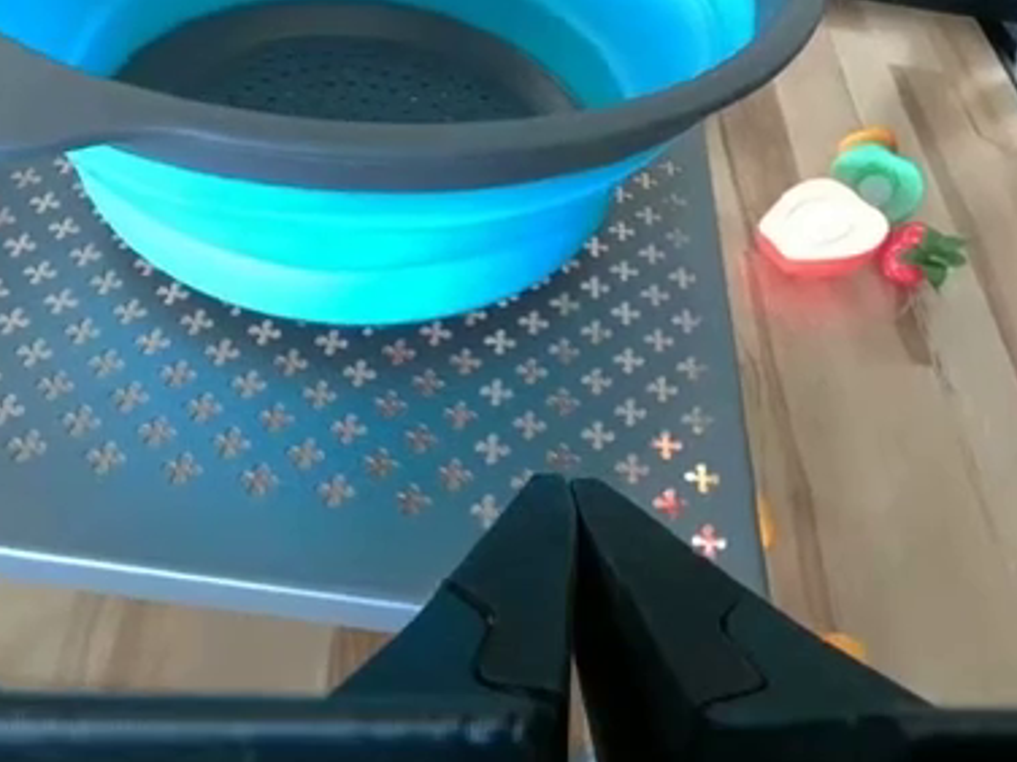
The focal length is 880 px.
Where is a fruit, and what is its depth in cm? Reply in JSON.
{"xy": [920, 252], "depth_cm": 47.2}
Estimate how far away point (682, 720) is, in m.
0.062
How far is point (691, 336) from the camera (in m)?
0.231
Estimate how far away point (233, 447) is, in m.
0.197
